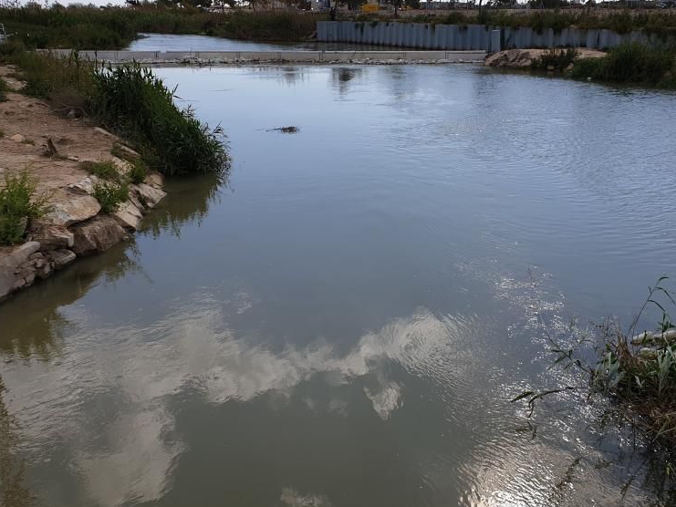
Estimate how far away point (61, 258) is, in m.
7.57
